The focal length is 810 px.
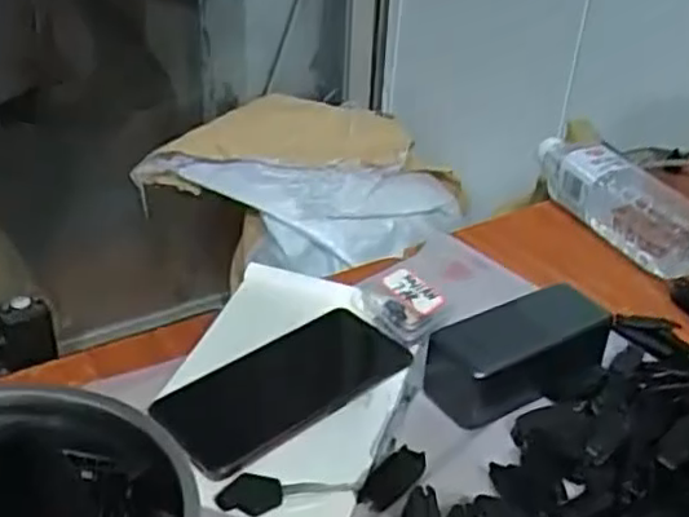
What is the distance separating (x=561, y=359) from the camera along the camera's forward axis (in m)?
0.527

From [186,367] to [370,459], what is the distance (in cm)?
14.1

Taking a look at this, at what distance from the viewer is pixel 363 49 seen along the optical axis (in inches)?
56.03

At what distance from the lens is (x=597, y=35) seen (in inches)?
41.04

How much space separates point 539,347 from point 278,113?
74.6cm

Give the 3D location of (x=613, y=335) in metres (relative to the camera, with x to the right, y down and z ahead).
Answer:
(0.190, 0.055, 0.569)

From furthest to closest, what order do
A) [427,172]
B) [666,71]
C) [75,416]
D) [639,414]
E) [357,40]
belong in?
[357,40], [427,172], [666,71], [639,414], [75,416]

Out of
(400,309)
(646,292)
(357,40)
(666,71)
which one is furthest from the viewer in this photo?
(357,40)

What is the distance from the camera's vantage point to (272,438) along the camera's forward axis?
49.0 cm

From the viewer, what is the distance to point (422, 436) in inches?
19.85

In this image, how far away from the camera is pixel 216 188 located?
1.233 m

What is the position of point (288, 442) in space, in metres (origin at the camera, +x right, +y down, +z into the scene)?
(-0.033, 0.111, 0.491)

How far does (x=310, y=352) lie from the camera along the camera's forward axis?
551 millimetres

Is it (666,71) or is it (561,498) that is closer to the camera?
(561,498)

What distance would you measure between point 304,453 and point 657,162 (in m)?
0.551

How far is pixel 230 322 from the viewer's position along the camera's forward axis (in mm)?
566

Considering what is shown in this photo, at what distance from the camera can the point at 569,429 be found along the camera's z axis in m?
0.497

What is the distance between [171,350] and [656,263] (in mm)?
398

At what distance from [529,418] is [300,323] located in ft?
0.572

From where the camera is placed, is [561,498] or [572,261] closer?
[561,498]

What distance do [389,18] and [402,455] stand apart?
1.022 meters

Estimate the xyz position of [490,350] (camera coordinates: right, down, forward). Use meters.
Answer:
(0.096, 0.061, 0.531)

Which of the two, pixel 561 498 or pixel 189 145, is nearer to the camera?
pixel 561 498
